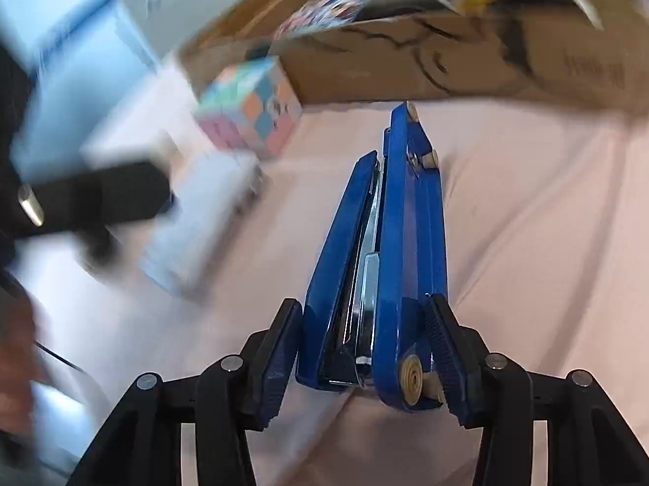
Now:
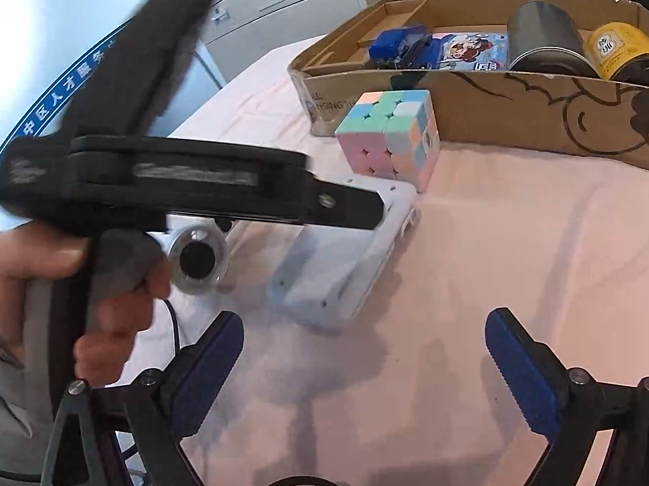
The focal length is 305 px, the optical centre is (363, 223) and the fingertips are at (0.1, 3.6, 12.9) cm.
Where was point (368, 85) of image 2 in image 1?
[230, 59]
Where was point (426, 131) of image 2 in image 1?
[272, 100]
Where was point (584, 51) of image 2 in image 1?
out of view
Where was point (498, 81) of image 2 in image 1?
[337, 35]
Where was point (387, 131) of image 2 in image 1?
[224, 106]
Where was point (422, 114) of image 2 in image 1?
[264, 83]
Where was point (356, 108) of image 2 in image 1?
[212, 85]
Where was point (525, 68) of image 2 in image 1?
[370, 17]
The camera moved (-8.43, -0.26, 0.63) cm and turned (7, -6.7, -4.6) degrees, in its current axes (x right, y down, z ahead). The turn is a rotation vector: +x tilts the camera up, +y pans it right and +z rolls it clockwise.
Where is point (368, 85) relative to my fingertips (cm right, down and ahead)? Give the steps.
Same point in image 1: (230, 59)
Lens distortion: too large to triangulate
Depth by eye ≈ 24.4 cm
Right of the camera ≈ 0.5 cm
Down from the camera ≈ -12.0 cm
Offset = (right, down, depth) - fingertips = (0.5, -12.0, 24.4) - (0.1, 3.6, 12.9) = (0.4, -15.6, 11.5) cm
Would the fingertips close on that exact spot? no
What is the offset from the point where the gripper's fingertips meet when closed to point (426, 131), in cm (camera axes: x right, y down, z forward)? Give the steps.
Same point in image 1: (272, 100)
Lens distortion: too large to triangulate
Depth by eye ≈ 21.8 cm
Right of the camera ≈ 4.7 cm
Down from the camera ≈ -6.9 cm
Offset = (right, down, depth) - fingertips = (4.7, -6.9, 21.8) - (0.1, 3.6, 12.9) = (4.6, -10.5, 8.9) cm
Would the fingertips close on that exact spot? no
